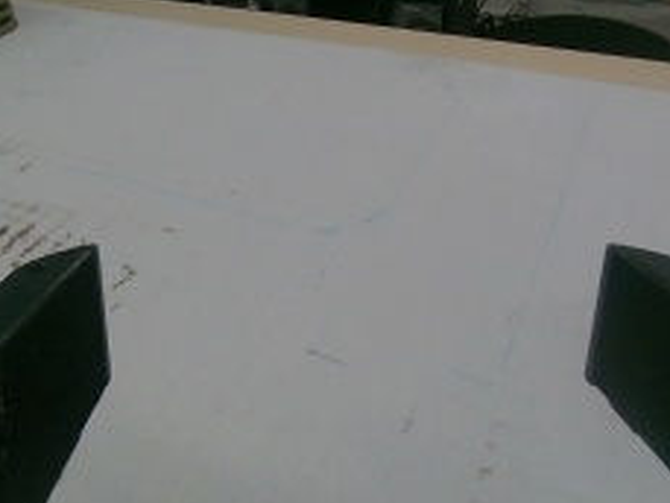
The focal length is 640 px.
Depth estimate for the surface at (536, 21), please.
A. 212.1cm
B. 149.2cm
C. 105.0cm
C. 105.0cm
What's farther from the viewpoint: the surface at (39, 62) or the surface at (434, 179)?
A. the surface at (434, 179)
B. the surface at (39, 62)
B. the surface at (39, 62)
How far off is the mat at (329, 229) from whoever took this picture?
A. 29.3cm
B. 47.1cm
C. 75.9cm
A. 29.3cm
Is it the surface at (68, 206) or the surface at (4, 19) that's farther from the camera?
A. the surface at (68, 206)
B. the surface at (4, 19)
B. the surface at (4, 19)
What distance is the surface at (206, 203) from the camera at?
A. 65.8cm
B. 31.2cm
B. 31.2cm
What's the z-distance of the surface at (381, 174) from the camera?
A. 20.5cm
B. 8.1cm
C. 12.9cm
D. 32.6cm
D. 32.6cm
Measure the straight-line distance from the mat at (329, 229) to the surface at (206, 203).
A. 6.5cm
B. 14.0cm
A. 6.5cm
